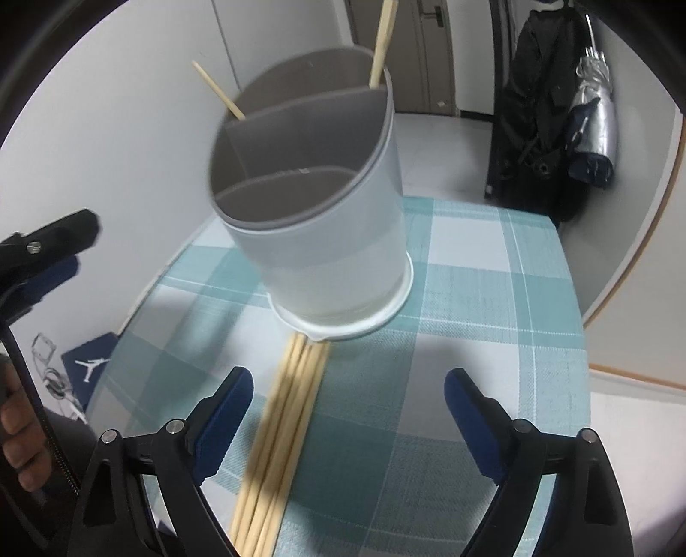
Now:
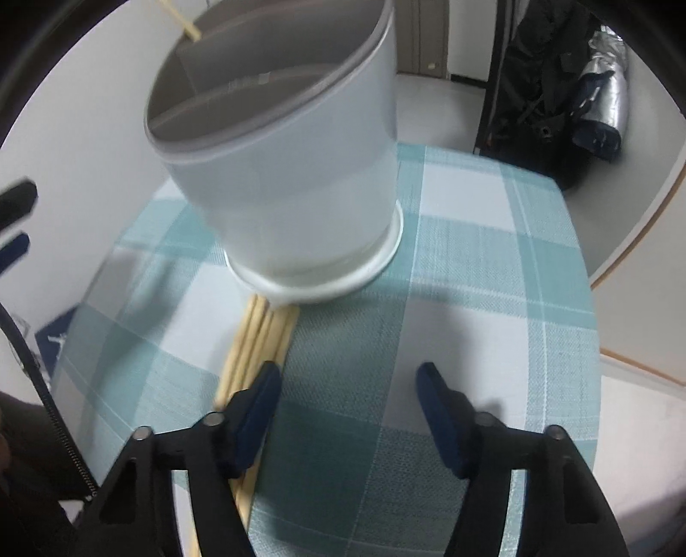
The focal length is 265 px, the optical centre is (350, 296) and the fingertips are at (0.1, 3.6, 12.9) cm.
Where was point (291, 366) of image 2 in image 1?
[324, 388]
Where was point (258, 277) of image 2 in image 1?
[297, 318]
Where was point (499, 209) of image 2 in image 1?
[496, 252]
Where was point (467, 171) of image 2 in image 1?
[470, 219]
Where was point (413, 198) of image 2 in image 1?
[423, 247]
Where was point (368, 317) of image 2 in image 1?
[386, 349]
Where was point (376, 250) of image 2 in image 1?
[392, 296]
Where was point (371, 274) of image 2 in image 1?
[388, 315]
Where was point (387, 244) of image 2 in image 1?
[401, 289]
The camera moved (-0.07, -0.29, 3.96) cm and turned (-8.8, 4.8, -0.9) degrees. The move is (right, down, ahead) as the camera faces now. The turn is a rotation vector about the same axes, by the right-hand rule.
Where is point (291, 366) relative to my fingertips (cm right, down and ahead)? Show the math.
In image 1: (324, 388)
Lens distortion: small
With the camera's turn undone = (324, 388) rotated by (8.8, -4.8, 0.9) degrees = (302, 345)
Disparity in y = 345 - 366 = -21 px
Pixels from centre = 345 - 296 = 49 px
Depth = (focal length * move down - pixels from centre * move ahead) / disparity = (265 * (-0.29) - 49 * 3.96) / (-21) = (-76.85 - 194.04) / (-21) = -270.89 / (-21) = 12.9 cm
Right of the camera: about -3.0 cm
Down from the camera: about 3.5 cm
From the fingertips = (right, down, depth) - fingertips = (-3.0, 3.5, 12.9) - (0.1, 3.6, 12.9) = (-3.1, -0.1, 0.0) cm
Between the fingers? maybe
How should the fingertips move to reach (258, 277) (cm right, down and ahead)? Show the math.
In image 1: (297, 318)
Lens distortion: too large to triangulate
Depth by eye: about 14.4 cm
Right of the camera: about -5.2 cm
Down from the camera: about -1.1 cm
From the fingertips = (right, down, depth) - fingertips = (-5.2, -1.1, 14.4) - (0.1, 3.6, 12.9) = (-5.3, -4.7, 1.5) cm
Between the fingers? no
